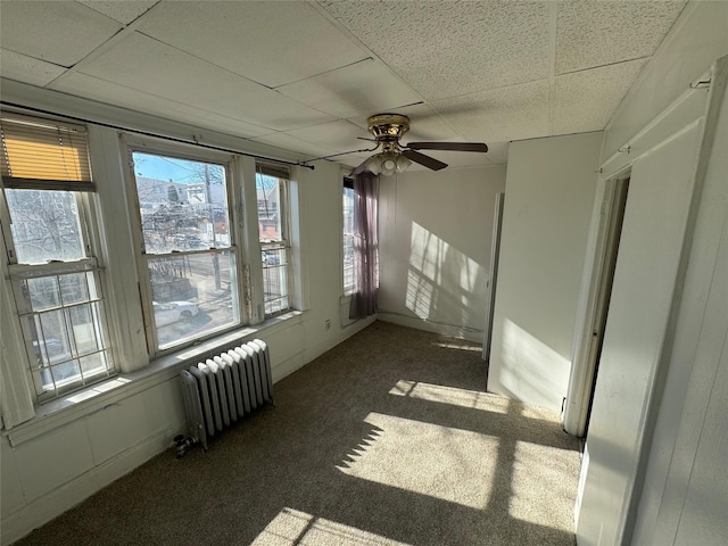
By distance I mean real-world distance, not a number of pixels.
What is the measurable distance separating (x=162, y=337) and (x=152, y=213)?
36.3 inches

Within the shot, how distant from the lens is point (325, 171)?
3457mm

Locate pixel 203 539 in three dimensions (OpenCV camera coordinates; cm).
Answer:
(-85, 140, 157)

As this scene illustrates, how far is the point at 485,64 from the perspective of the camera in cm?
121

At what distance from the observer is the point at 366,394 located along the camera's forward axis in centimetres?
288

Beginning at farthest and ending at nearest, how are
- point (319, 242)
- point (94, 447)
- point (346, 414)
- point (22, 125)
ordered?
point (319, 242), point (346, 414), point (94, 447), point (22, 125)

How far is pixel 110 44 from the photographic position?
43.1 inches

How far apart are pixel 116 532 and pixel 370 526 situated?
1361mm

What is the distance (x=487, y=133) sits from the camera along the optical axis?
2244mm

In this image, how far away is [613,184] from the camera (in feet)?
6.02

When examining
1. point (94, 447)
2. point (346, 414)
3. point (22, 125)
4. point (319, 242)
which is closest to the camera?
point (22, 125)

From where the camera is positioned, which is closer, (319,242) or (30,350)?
(30,350)

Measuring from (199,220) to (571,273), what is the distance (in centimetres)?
300

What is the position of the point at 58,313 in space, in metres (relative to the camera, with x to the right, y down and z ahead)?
(-1.76, 0.23, 1.71)

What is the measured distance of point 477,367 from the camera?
11.2ft

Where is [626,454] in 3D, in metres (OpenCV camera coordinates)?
(0.87, 0.60, 0.99)

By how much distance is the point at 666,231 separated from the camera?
88 cm

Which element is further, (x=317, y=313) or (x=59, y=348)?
(x=317, y=313)

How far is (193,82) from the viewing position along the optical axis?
4.65 ft

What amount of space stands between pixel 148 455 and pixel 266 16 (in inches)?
105

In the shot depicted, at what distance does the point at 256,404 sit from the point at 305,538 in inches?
46.2

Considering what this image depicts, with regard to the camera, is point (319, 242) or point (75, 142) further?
point (319, 242)

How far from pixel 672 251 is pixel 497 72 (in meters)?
0.97
